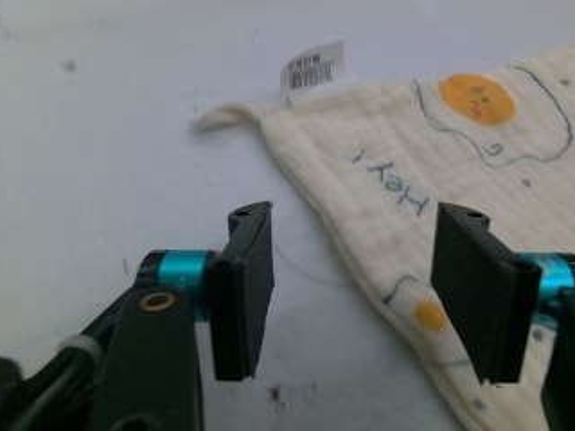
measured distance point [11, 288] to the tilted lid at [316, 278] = not in view
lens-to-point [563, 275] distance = 72 millimeters
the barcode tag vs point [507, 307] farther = the barcode tag
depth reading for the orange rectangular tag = no orange rectangular tag in this image
